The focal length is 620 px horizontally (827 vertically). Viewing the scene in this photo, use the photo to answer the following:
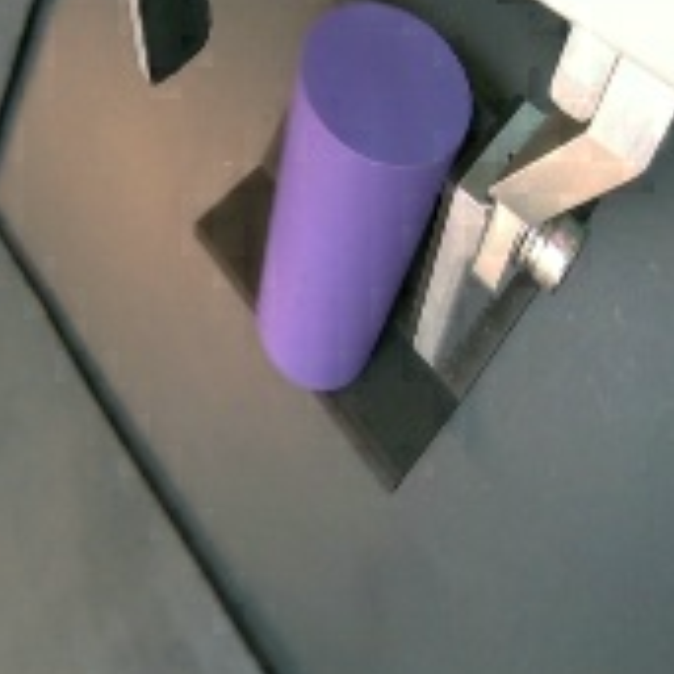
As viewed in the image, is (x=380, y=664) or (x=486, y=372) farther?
(x=380, y=664)

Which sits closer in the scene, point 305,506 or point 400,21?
point 400,21

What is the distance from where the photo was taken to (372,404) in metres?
0.249

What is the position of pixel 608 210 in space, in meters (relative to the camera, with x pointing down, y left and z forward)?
(-0.034, -0.097, 0.230)

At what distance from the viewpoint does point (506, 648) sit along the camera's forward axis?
267mm

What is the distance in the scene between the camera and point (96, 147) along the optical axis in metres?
0.333

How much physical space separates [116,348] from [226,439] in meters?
0.083

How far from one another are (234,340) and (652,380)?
0.180 m

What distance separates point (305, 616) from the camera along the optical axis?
30.9cm

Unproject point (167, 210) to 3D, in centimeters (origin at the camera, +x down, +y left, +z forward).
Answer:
(-5.0, 9.0, 31.7)

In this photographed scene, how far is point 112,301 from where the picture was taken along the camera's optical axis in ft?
1.123

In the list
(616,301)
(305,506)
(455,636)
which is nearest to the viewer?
(616,301)

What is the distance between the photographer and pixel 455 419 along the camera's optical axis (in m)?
0.264

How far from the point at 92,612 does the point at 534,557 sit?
0.214 meters

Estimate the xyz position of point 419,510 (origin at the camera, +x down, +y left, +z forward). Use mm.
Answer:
(56, -35, 276)

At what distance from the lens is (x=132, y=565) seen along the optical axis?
320mm

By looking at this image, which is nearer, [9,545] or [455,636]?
[455,636]

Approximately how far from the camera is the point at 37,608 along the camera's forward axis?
309 millimetres

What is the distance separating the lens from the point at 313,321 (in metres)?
0.212

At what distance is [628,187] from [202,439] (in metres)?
0.215

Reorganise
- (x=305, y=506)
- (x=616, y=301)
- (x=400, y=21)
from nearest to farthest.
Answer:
(x=400, y=21) → (x=616, y=301) → (x=305, y=506)

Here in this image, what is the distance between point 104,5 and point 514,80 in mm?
220
